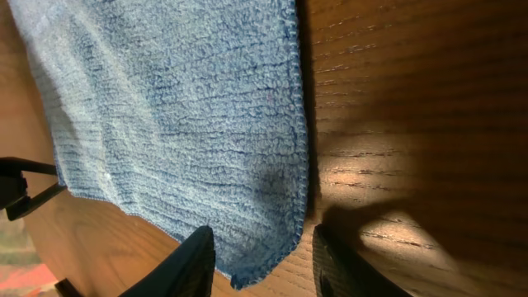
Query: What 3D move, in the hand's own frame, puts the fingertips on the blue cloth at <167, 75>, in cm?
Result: left: 4.2 centimetres, up: 5.1 centimetres, forward: 5.0 centimetres
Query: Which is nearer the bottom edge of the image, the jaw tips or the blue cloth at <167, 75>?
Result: the jaw tips
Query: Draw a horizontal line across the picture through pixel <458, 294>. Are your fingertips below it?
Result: no
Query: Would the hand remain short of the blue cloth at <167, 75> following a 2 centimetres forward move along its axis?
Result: yes
